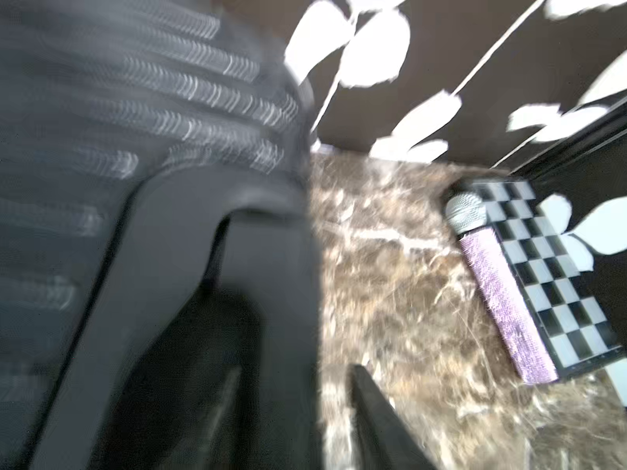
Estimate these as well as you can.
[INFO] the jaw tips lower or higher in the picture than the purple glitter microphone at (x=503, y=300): Lower.
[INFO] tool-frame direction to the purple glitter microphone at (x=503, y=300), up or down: Down.
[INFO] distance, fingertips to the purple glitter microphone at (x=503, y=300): 38.0 centimeters.
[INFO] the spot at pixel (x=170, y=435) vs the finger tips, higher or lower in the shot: Lower.
